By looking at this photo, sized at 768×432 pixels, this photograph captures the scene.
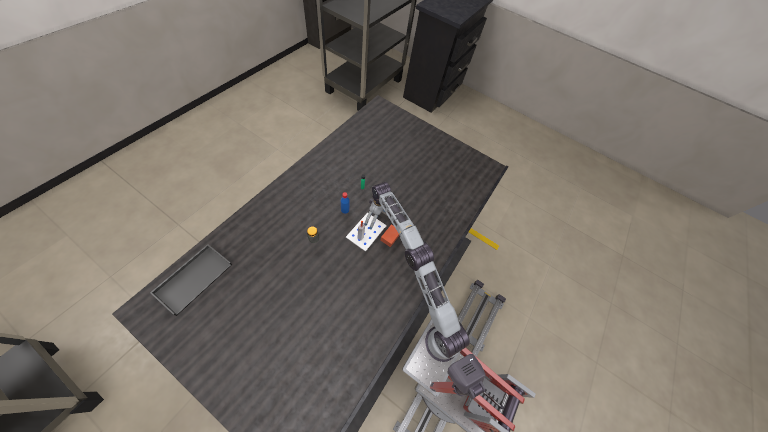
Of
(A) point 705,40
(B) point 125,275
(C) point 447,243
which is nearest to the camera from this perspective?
(C) point 447,243

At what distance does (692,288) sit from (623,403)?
4.960 ft

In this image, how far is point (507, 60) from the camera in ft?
11.655

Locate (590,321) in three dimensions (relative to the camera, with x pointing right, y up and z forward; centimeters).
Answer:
(183.7, -93.8, 253.4)

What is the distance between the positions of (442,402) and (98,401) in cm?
219.2

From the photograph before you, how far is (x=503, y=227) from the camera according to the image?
293.7 centimetres

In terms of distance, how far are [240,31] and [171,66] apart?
2.873 feet

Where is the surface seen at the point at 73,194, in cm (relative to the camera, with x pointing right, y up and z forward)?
(-284.3, 19.7, 260.9)

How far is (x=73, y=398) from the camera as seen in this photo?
1638 millimetres

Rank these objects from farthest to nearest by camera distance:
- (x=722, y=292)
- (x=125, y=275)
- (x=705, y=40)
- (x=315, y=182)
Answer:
(x=722, y=292) > (x=705, y=40) > (x=125, y=275) > (x=315, y=182)

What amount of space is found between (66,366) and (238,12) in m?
3.527

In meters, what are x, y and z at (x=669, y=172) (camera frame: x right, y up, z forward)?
(3.376, 0.514, 3.369)

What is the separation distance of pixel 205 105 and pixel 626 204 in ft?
16.479

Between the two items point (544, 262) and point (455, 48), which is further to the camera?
point (455, 48)

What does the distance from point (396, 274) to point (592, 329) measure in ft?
6.757

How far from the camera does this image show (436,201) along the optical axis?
1941 mm

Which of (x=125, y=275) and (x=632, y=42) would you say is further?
(x=632, y=42)

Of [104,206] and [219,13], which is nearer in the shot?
[104,206]

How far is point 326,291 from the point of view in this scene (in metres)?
1.558

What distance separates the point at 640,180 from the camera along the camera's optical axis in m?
3.501

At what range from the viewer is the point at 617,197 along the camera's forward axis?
3.318m

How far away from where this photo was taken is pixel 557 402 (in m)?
2.184

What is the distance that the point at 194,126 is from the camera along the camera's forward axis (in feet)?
10.390
